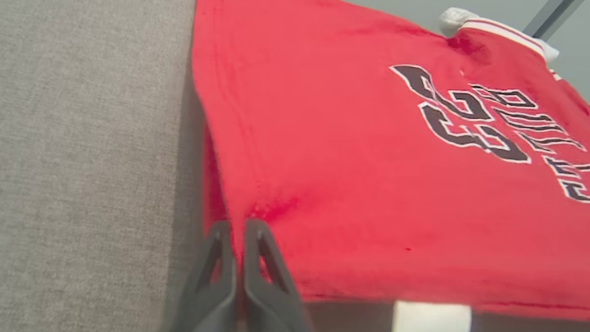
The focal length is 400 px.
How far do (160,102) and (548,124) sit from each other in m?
0.297

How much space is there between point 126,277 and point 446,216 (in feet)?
0.452

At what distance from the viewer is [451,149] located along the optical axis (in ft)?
0.797

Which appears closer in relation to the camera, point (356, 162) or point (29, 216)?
point (29, 216)

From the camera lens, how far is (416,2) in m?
0.752

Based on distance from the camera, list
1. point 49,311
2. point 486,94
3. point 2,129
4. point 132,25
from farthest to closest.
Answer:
point 486,94 > point 132,25 > point 2,129 > point 49,311

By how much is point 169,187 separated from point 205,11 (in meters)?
0.144

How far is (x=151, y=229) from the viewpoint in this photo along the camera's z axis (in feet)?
0.487

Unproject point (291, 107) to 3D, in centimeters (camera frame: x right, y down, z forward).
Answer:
(-0.3, -2.9, 21.0)

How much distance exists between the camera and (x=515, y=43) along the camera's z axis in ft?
1.318

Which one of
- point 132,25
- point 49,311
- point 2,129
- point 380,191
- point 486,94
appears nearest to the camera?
point 49,311

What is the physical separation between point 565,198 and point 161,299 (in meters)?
0.229

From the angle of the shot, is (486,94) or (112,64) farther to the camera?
(486,94)

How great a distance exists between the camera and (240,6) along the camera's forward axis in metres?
0.281

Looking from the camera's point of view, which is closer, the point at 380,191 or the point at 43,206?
the point at 43,206

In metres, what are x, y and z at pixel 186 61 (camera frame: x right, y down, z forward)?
(-0.061, -0.058, 0.224)

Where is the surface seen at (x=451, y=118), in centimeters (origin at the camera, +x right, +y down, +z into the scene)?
(9.9, -3.0, 27.7)

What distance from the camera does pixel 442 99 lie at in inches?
11.66

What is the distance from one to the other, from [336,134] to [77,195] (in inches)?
4.84

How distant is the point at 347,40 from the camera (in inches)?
12.19

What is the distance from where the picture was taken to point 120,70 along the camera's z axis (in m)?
0.197

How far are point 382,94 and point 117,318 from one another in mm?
200

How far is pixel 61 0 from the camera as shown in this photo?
21.8cm
